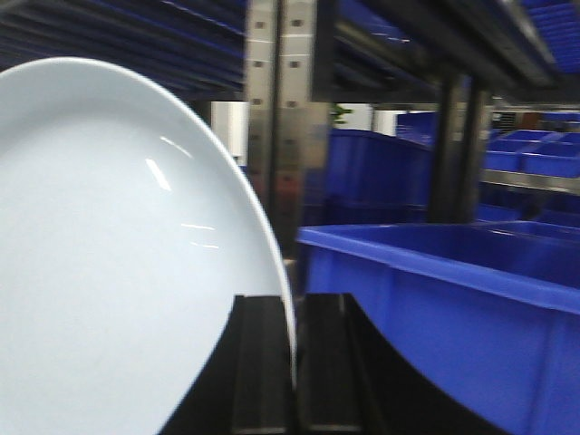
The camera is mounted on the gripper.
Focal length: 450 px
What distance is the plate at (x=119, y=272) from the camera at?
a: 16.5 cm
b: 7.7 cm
a
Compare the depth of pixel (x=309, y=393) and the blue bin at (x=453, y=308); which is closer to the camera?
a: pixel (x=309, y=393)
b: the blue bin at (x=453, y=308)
a
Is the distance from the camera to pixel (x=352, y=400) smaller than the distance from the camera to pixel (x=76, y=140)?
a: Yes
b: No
a
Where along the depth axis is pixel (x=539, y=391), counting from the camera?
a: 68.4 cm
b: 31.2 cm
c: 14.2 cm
b
